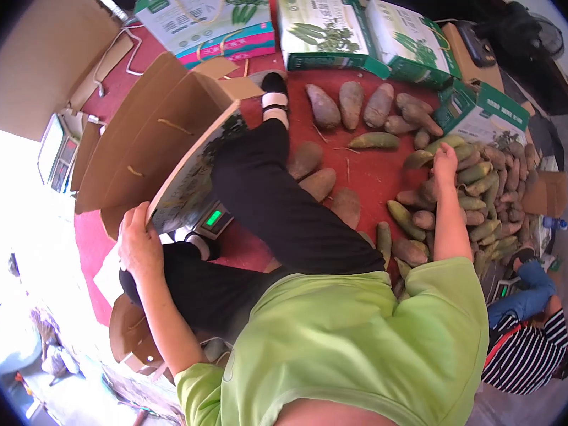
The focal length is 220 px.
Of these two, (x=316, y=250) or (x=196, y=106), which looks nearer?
(x=316, y=250)

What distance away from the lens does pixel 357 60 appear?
22.39 inches

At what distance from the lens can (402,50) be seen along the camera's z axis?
48.4 cm

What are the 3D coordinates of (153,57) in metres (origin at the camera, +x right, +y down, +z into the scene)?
(-0.618, -0.721, 0.684)

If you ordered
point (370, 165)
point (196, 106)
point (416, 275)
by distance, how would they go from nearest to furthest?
point (416, 275) < point (196, 106) < point (370, 165)

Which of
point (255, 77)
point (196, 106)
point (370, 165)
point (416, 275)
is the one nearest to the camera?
point (416, 275)

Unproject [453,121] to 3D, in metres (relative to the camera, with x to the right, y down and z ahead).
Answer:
(0.578, -0.314, 0.527)

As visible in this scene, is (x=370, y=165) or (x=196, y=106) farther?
(x=370, y=165)

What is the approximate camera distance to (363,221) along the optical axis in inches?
28.48

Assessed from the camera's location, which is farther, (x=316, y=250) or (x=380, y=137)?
(x=380, y=137)

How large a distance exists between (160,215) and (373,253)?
0.442 metres

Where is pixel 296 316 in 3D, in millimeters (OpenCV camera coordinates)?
(16, 141, 275)

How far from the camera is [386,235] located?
678 millimetres

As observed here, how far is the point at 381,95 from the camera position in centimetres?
60.6

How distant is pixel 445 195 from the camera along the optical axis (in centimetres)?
35.6

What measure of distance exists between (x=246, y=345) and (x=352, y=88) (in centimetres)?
72.8

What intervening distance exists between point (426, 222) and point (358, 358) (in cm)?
60.9

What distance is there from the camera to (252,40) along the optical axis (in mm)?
575

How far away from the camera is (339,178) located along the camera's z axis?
72.3 cm

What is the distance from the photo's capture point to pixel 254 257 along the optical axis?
2.514 feet

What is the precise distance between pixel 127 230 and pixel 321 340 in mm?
297

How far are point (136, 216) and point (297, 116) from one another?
23.23 inches

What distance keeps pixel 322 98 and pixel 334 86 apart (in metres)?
0.139
